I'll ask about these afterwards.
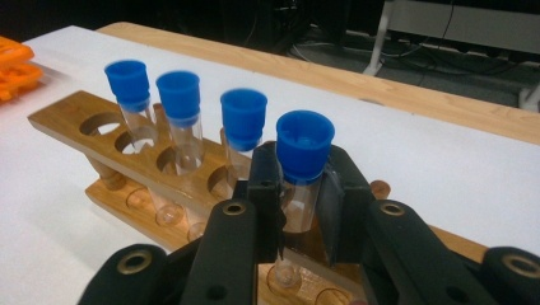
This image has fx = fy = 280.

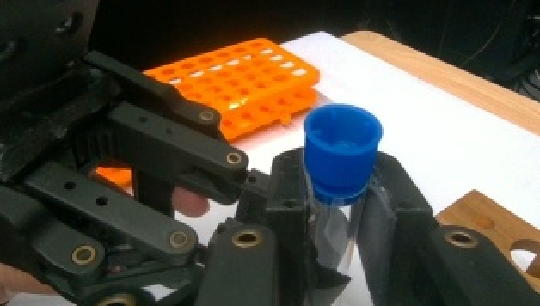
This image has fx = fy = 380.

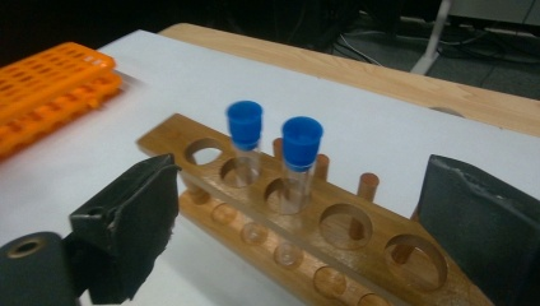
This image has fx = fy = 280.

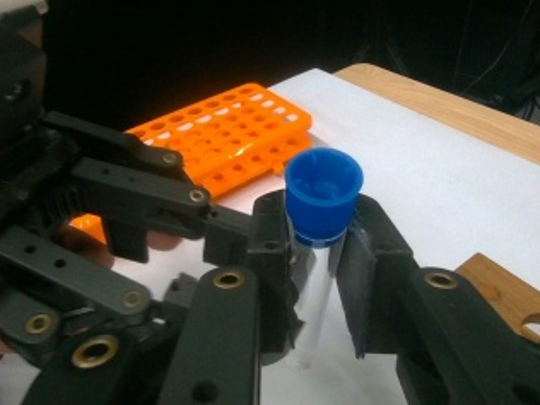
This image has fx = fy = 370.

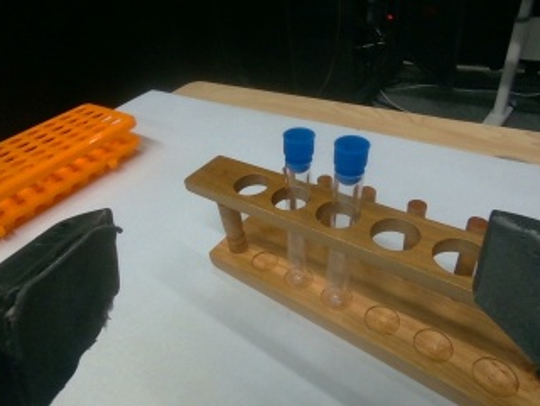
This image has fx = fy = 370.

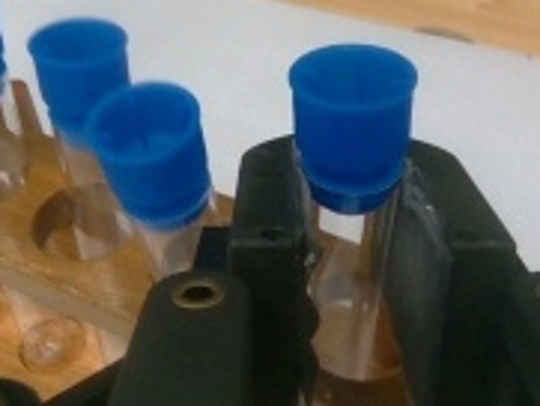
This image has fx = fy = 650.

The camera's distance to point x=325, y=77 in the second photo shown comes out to 19.1 in.
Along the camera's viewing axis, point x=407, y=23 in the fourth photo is 56.3 in out.
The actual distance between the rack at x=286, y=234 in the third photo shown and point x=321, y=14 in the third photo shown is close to 63.6 in.
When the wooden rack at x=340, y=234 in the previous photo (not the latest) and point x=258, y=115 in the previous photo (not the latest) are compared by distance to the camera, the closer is the wooden rack at x=340, y=234 in the previous photo (not the latest).
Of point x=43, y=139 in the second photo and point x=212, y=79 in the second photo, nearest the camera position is point x=43, y=139 in the second photo.
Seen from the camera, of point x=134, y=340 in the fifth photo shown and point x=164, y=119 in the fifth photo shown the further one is point x=164, y=119 in the fifth photo shown.
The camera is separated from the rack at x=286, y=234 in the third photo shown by 4.9 in.
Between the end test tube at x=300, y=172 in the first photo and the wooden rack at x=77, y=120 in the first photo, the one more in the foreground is the end test tube.
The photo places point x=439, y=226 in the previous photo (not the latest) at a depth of 6.9 in.
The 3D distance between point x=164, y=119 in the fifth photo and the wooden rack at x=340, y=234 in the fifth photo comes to 16.8 in.
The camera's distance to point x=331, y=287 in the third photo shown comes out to 6.7 in.
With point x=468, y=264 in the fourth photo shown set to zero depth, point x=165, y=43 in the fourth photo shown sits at 31.5 in.
